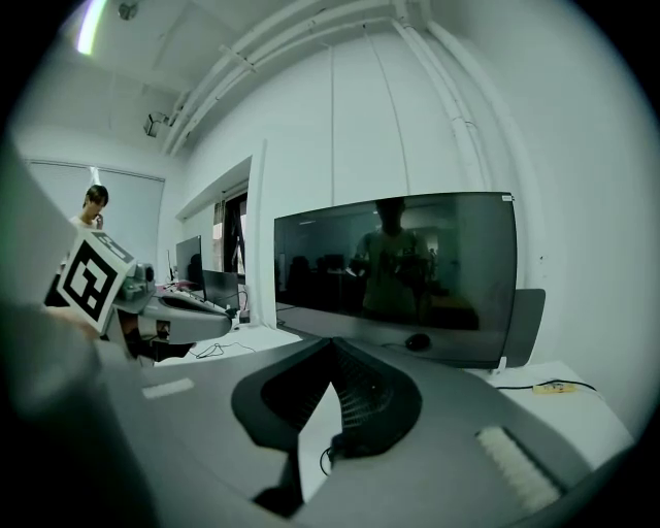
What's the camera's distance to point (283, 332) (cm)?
64.5 centimetres
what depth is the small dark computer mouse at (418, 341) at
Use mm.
283 millimetres
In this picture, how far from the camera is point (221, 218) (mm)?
1368 millimetres
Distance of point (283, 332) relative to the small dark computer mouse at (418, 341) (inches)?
22.1 inches
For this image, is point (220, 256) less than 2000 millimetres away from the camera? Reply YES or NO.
YES
